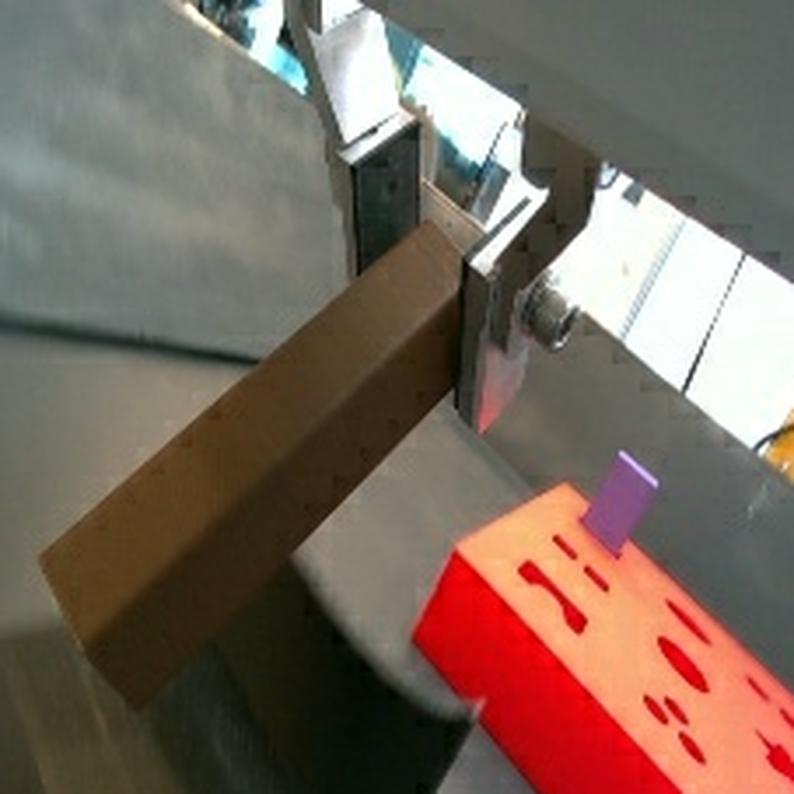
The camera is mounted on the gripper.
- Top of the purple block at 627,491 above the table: 9.2 cm.
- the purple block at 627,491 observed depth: 39.8 cm.
